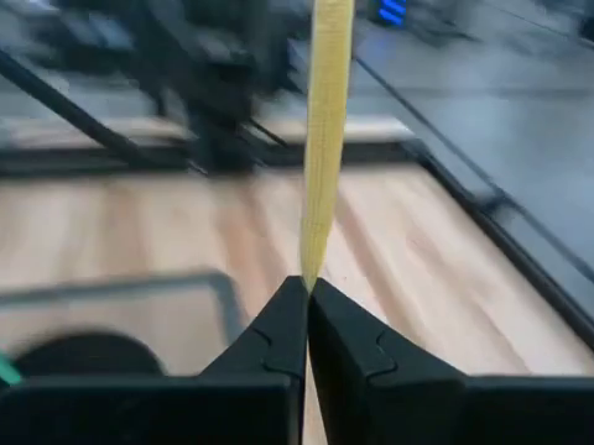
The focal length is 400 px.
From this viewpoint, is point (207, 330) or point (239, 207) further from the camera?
point (239, 207)

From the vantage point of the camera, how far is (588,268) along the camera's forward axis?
86.43 inches

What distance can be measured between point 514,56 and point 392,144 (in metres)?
5.11

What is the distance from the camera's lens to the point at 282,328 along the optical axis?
7.4 centimetres

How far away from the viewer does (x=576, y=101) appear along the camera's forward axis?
405.6 cm

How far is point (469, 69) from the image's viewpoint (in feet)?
14.48

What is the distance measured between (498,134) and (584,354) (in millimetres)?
3181

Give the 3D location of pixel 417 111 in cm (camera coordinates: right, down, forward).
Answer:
(99.2, -91.7, 340.3)

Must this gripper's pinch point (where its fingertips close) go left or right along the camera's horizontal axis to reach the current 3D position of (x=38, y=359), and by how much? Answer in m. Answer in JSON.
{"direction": "left", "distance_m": 0.209}

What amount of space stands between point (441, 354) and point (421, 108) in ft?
10.90

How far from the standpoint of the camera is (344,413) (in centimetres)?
7.1

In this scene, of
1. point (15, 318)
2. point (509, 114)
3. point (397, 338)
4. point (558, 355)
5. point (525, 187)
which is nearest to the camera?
point (397, 338)

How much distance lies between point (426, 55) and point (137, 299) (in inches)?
192.25

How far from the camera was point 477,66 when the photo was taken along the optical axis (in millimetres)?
4514

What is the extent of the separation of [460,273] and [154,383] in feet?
1.88

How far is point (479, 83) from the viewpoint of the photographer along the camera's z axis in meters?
4.12

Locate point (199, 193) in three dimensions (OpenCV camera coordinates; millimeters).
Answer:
(-149, -44, 602)

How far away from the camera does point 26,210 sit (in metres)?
0.52

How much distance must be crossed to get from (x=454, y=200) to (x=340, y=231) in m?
0.23

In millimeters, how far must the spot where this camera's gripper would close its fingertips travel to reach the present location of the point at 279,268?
402

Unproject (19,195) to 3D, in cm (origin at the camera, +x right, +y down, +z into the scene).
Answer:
(-39.3, -3.8, 53.7)

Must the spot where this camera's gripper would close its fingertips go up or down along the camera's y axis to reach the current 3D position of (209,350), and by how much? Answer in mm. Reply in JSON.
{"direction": "down", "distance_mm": 112}

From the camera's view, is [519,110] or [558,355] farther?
[519,110]

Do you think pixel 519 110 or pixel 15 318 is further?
pixel 519 110

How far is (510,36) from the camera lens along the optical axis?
5.31m

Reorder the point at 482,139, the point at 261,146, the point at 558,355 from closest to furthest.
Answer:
the point at 558,355, the point at 261,146, the point at 482,139

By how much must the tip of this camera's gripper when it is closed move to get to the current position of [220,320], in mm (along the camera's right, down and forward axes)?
(-87, 89, 326)
